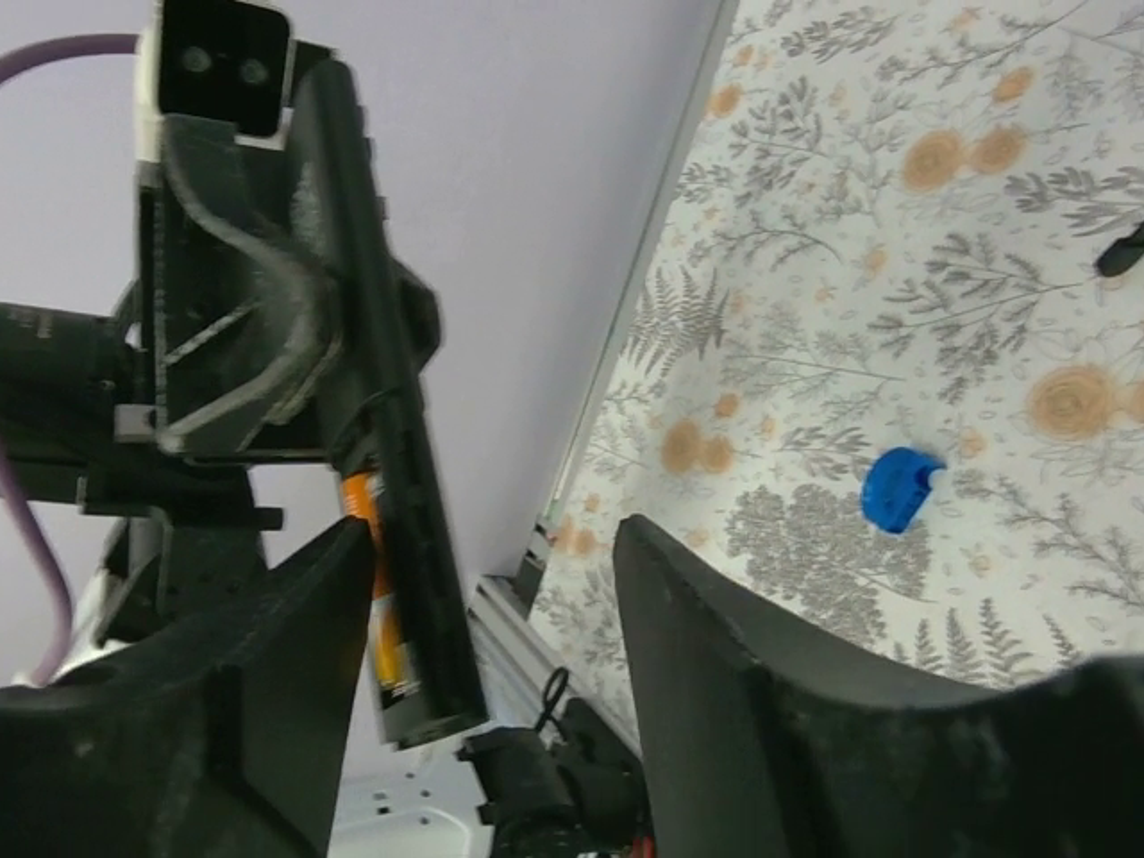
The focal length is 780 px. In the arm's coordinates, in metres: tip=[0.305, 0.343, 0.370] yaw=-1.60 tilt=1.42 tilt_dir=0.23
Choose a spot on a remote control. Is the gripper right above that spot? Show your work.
Remote control: pixel (397, 465)
Where the gripper would land: (492, 532)
Gap right in the image ~ 0.001 m
Gap up in the image ~ 0.009 m
Image right, in the arm's axes = (cos(yaw), sin(yaw)) = (cos(-1.60), sin(-1.60)) = (-0.029, -1.000)
Image up, in the arm's axes = (-sin(yaw), cos(yaw)) = (1.000, -0.029)
Move = gap right * image right + gap up * image up = 0.001 * (-0.029, -1.000) + 0.009 * (1.000, -0.029) = (0.009, -0.001) m
Target = tip + move = (0.305, 0.343) + (0.009, -0.001) = (0.314, 0.342) m
Length of the move = sqrt(0.009**2 + (-0.001)**2) = 0.009 m
Lined up (within 0.02 m)? 0.009 < 0.02, so yes
